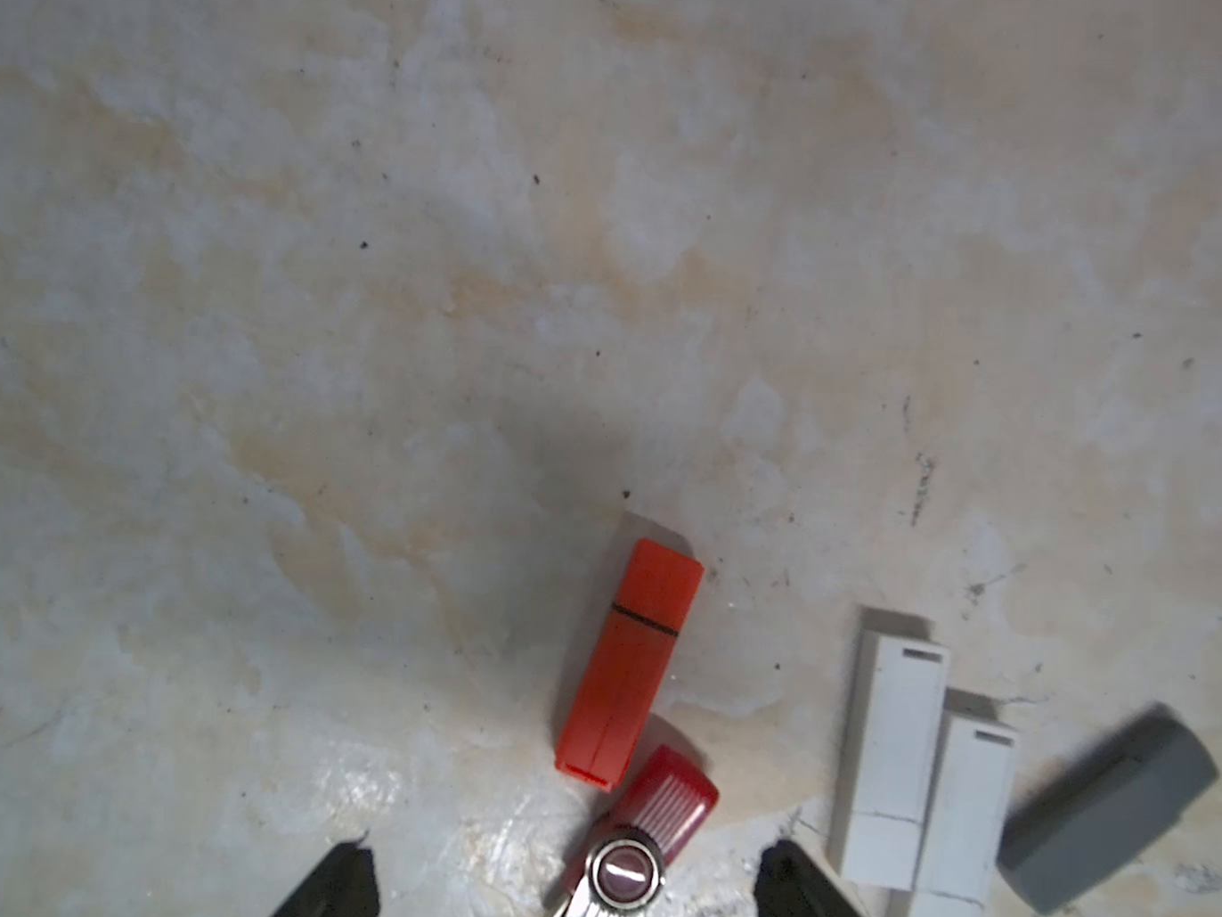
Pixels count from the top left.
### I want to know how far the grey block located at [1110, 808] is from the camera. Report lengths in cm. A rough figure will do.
14 cm from the camera.

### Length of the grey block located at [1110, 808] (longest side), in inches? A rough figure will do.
Roughly 2 in.

